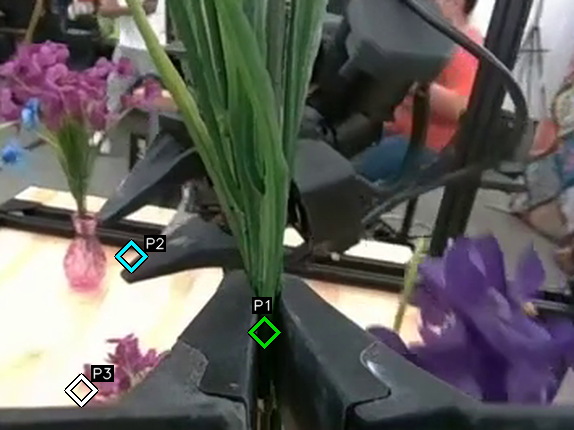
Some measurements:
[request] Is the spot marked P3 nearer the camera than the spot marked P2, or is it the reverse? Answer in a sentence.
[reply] It's the spot marked P3.
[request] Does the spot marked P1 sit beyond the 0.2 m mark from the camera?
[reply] no
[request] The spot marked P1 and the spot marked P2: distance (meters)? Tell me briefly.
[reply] ~0.782 m
